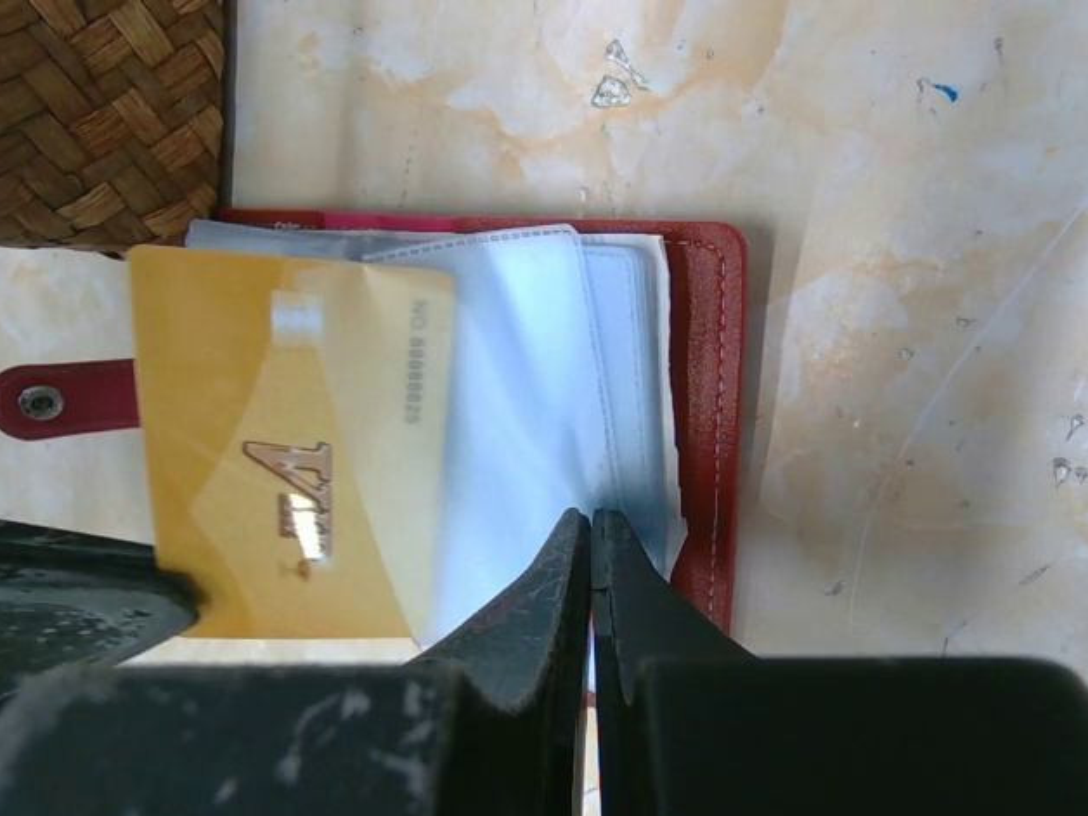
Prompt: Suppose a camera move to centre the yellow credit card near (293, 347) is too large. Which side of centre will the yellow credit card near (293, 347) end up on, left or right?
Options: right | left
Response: right

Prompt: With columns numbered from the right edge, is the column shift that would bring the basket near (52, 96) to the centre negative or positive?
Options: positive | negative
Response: negative

